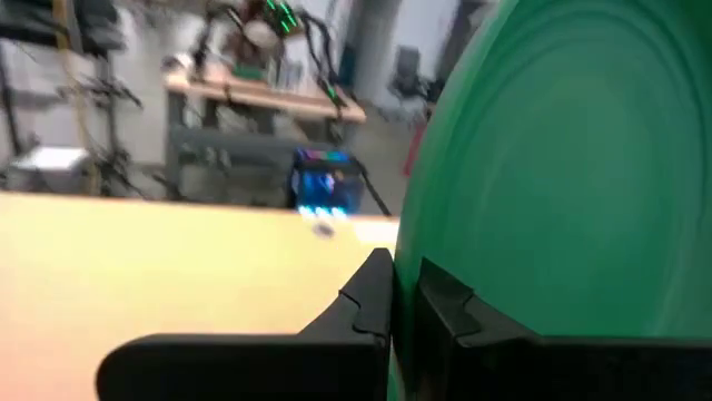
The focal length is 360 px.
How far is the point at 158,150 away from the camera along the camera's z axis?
2.897 metres

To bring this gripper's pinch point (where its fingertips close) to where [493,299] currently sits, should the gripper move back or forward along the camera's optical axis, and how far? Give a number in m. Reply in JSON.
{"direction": "forward", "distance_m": 0.024}

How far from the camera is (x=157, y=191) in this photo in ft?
7.902

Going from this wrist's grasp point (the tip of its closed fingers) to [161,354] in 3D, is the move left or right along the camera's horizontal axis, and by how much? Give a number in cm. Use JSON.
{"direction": "left", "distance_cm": 2.9}

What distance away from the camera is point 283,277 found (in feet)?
2.942

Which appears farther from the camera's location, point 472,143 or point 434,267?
point 472,143

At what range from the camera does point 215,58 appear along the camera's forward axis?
8.472 feet

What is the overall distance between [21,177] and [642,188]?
2853 millimetres

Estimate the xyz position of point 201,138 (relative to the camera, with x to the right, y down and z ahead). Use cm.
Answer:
(-101.9, -42.0, 231.7)

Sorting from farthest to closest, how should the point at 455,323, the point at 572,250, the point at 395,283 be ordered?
the point at 572,250 → the point at 395,283 → the point at 455,323

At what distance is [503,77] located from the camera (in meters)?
0.119

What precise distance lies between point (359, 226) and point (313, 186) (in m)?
1.148

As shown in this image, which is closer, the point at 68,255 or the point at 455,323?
the point at 455,323

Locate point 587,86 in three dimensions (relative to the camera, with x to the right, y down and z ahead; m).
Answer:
(0.088, -0.045, 0.138)

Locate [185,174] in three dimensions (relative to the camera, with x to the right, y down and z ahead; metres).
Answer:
(-1.234, -0.209, 2.538)

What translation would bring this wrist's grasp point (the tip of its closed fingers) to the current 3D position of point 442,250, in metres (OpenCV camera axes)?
(0.018, -0.004, 0.012)

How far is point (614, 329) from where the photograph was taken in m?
0.163

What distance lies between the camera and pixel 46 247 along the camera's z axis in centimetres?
78.2

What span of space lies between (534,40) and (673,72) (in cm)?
8.2

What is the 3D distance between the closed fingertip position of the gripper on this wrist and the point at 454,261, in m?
0.027

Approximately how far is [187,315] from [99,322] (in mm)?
147

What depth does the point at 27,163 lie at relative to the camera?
208.8 centimetres

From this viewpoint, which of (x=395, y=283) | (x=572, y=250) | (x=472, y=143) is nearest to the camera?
(x=395, y=283)

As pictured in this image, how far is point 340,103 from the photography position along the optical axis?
2.482m

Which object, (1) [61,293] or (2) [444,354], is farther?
(1) [61,293]

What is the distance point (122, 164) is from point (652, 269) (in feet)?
10.116

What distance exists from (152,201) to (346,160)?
1.286 meters
